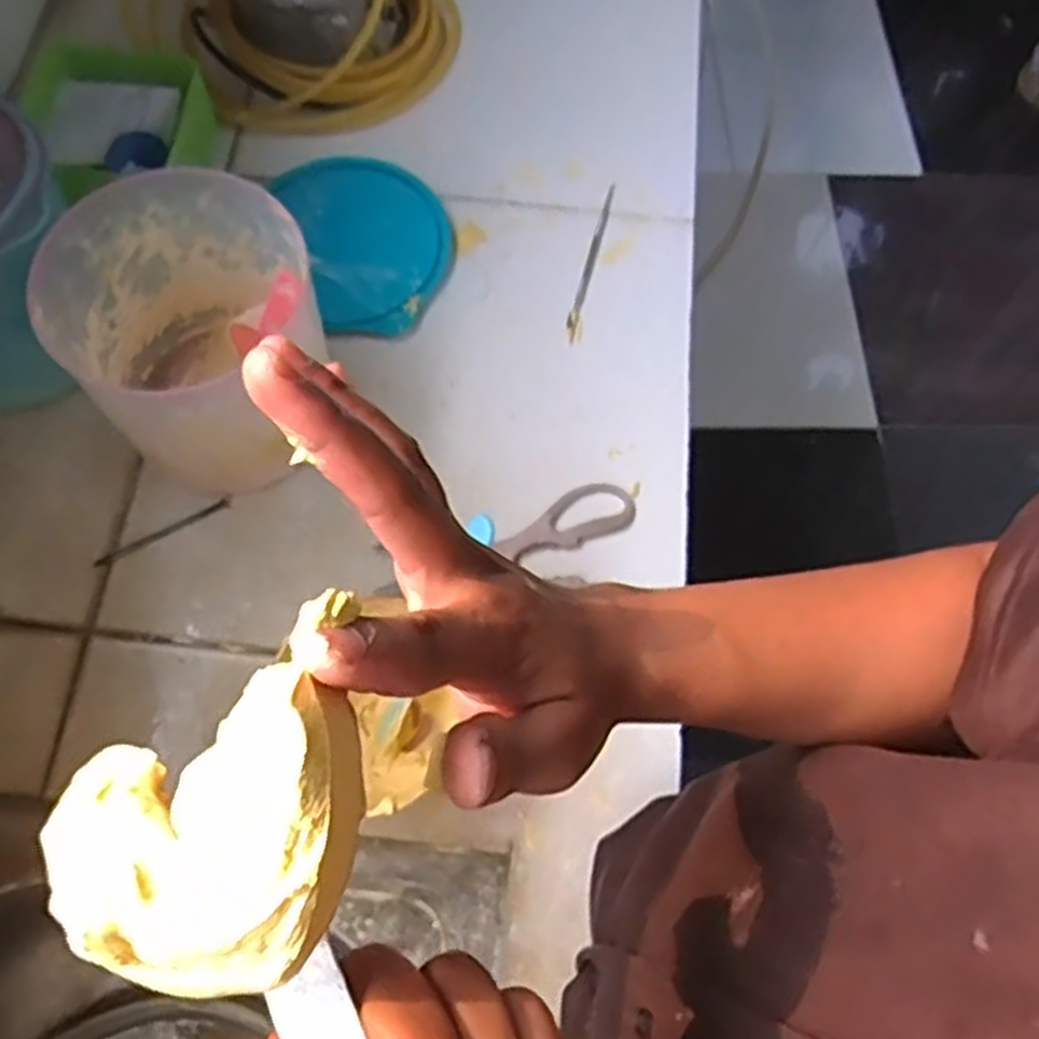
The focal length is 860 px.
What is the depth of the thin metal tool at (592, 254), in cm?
70.9
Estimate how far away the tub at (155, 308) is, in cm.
59.2
